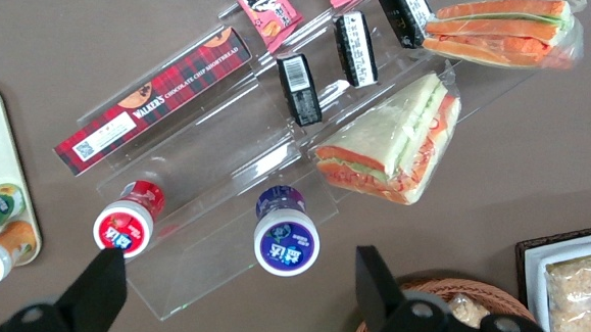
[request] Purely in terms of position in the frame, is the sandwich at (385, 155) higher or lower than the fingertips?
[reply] higher
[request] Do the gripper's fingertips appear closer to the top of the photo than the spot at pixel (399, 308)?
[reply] yes
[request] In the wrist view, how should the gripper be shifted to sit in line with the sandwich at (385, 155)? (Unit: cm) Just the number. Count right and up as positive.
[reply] 9.7, 0.4
